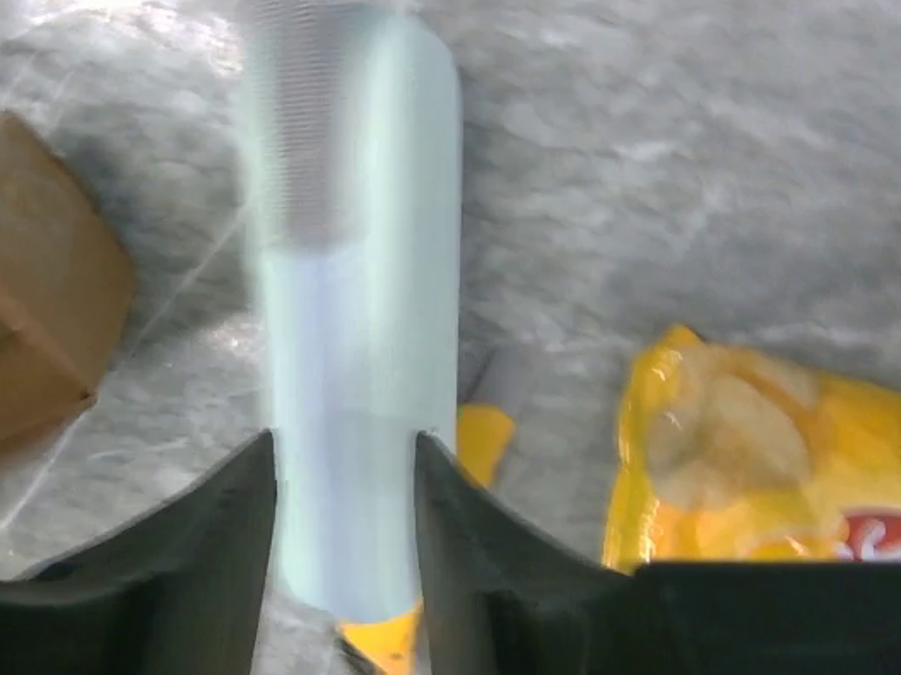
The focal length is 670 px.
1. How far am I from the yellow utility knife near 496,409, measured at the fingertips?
About 11 centimeters.
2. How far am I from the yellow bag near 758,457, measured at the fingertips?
About 14 centimeters.
